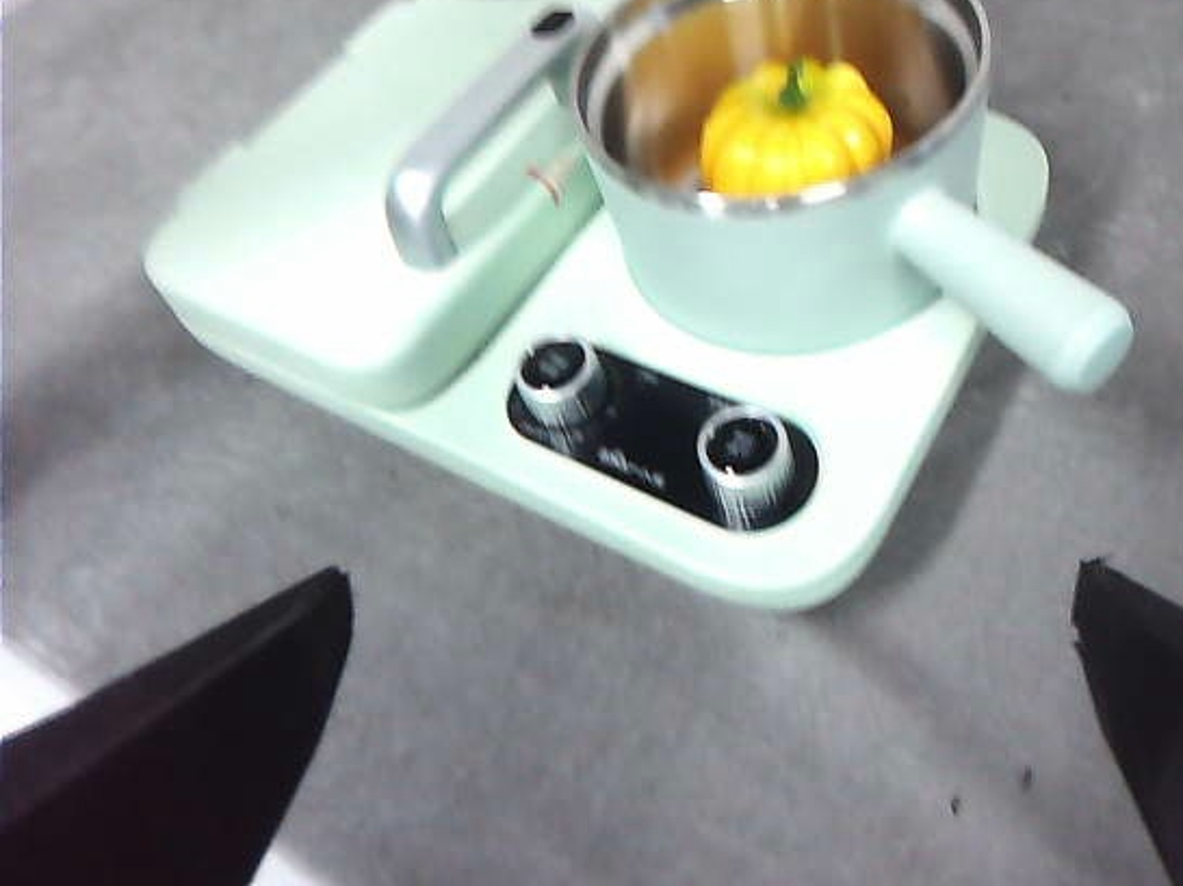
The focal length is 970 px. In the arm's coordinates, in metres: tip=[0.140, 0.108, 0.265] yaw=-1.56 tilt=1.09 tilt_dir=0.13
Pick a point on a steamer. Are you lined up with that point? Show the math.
Steamer: at (791, 261)
Where the gripper would land if lowered vertically: below the image
Offset right in the image ≈ -0.001 m
Offset up in the image ≈ 0.195 m
Image right, in the arm's axes = (cos(yaw), sin(yaw)) = (cos(-1.56), sin(-1.56)) = (0.011, -1.000)
Image up, in the arm's axes = (-sin(yaw), cos(yaw)) = (1.000, 0.011)
Move = offset right × image right + offset up × image up = -0.001 × (0.011, -1.000) + 0.195 × (1.000, 0.011) = (0.195, 0.003) m
Goal = tip + move = (0.140, 0.108) + (0.195, 0.003) = (0.335, 0.111) m
Length of the move = √(0.195² + 0.003²) = 0.195 m
Lined up (within 0.02 m)? 0.195 ≥ 0.02, so no
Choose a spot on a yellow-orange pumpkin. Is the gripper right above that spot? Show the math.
Yellow-orange pumpkin: at (796, 131)
Where the gripper would land if lowered vertically: below the image
Offset right in the image ≈ 0.004 m
Offset up in the image ≈ 0.267 m
Image right, in the arm's axes = (cos(yaw), sin(yaw)) = (cos(-1.56), sin(-1.56)) = (0.011, -1.000)
Image up, in the arm's axes = (-sin(yaw), cos(yaw)) = (1.000, 0.011)
Move = offset right × image right + offset up × image up = 0.004 × (0.011, -1.000) + 0.267 × (1.000, 0.011) = (0.267, -0.001) m
Goal = tip + move = (0.140, 0.108) + (0.267, -0.001) = (0.407, 0.107) m
Length of the move = √(0.267² + (-0.001)²) = 0.267 m
Lined up (within 0.02 m)? 0.267 ≥ 0.02, so no
